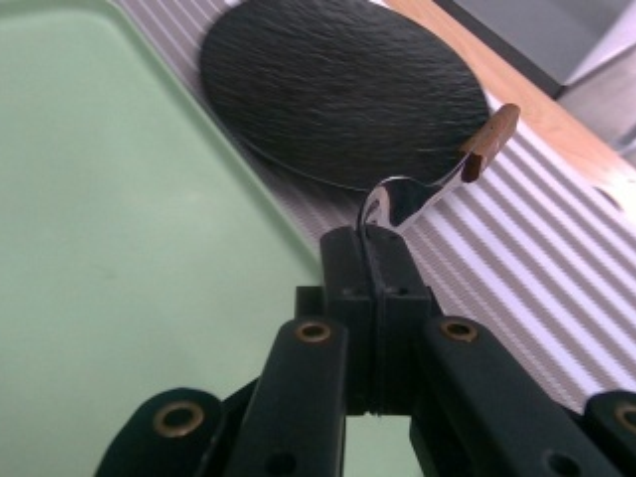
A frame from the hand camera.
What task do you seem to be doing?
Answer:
Moving a wooden-handled utensil
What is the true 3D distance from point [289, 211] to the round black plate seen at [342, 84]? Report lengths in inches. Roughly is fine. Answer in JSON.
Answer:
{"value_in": 5}
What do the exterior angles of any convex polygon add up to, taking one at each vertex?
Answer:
They always add up to 360 degrees.
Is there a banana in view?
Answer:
No, there isn't one.
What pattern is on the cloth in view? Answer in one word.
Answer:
Stripes
